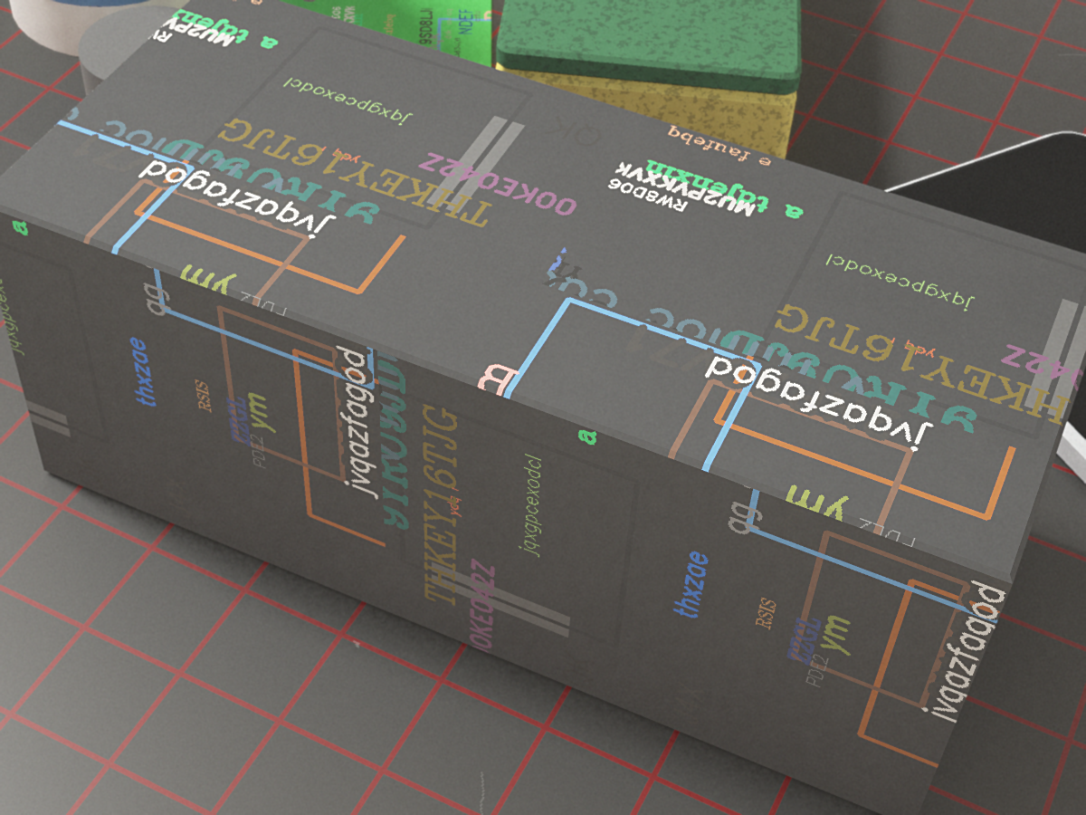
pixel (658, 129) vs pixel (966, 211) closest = Pixel (658, 129).
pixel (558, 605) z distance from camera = 0.283 metres.
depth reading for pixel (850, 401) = 0.254 metres.
